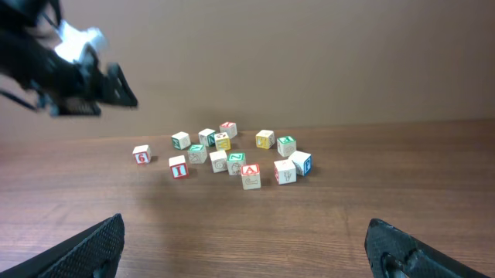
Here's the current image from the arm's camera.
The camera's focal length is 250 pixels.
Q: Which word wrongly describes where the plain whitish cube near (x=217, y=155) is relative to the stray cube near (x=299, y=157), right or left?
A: right
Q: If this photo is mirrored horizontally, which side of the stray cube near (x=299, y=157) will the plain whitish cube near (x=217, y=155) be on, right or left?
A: right
